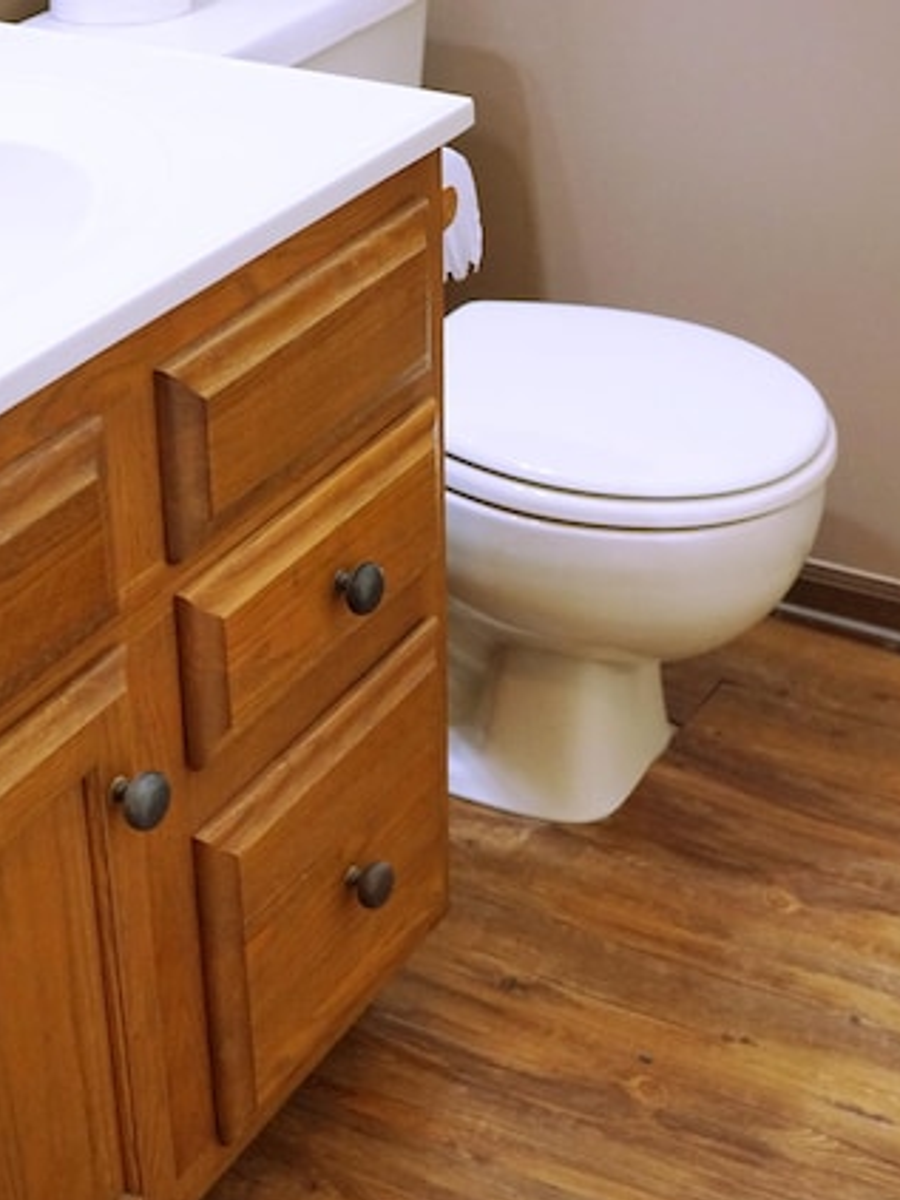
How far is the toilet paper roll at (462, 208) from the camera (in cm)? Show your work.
Opposite edges: (452, 148), (456, 283)
Real size ≈ 13.7 cm
Size in pixels = sqrt((456 - 452)^2 + (283 - 148)^2) = 135 px
Focal length ≈ 2160 px
Distance = focal length * real size / size in pixels = 2160 * 13.7 / 135 = 219.2 cm
